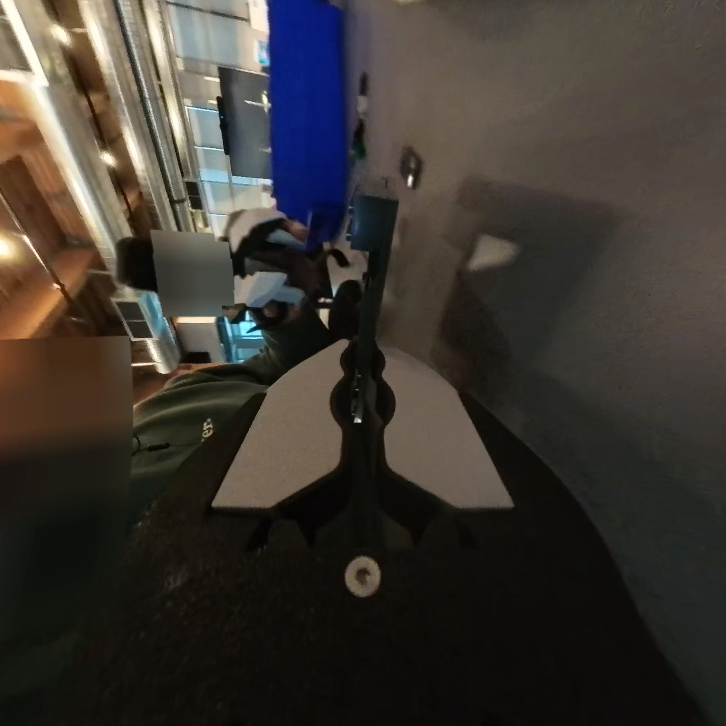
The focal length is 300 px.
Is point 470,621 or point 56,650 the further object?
point 56,650

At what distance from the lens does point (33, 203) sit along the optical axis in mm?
3262

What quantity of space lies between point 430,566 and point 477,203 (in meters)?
0.149

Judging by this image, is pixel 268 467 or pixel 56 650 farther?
pixel 56 650

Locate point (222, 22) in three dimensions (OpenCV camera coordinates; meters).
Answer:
(-2.251, -5.443, 4.869)

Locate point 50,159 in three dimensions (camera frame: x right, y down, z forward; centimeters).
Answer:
(-323.8, -211.6, 315.9)

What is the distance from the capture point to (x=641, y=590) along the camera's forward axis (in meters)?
0.080

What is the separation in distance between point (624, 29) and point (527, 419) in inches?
4.55

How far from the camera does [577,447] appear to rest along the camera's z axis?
97mm

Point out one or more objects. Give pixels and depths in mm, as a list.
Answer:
- blue panel (306,118): 418 mm

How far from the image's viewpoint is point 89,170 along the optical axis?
2.985 m

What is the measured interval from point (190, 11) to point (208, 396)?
745.5cm

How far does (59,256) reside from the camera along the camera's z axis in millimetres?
3521

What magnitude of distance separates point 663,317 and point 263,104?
6608mm

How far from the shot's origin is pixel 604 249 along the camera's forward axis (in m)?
0.087

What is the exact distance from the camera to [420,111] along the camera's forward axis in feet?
0.656

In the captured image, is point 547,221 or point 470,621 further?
point 547,221

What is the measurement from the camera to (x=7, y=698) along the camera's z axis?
19.5 cm
